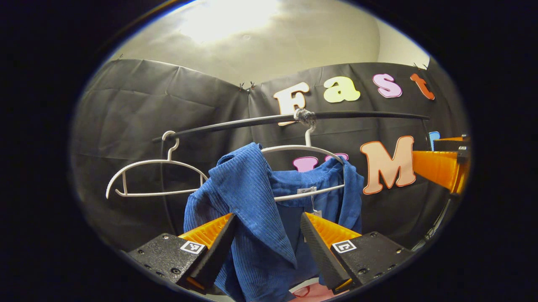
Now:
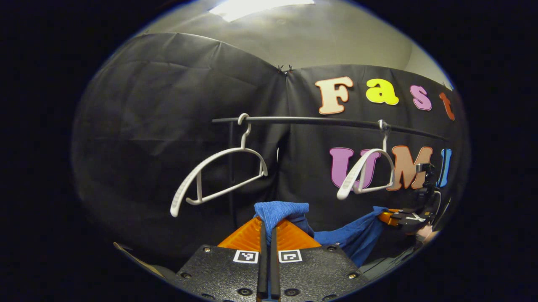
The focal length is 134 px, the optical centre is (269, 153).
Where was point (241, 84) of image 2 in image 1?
[196, 106]
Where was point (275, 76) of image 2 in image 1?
[236, 94]
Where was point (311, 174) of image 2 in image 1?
hidden
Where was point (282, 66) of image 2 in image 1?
[243, 83]
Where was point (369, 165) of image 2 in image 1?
hidden
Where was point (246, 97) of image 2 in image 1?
[202, 118]
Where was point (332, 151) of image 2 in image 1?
[296, 161]
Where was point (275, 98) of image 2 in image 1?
[236, 116]
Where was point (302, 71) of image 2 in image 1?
[262, 85]
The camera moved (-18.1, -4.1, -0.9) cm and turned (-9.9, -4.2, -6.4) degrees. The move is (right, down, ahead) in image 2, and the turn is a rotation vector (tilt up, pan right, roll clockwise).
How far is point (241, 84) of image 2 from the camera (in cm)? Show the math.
In image 1: (196, 106)
Lens distortion: too large to triangulate
Depth by eye ≈ 62.7 cm
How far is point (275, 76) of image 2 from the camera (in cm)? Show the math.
In image 1: (236, 94)
Lens distortion: too large to triangulate
Depth by eye ≈ 87.8 cm
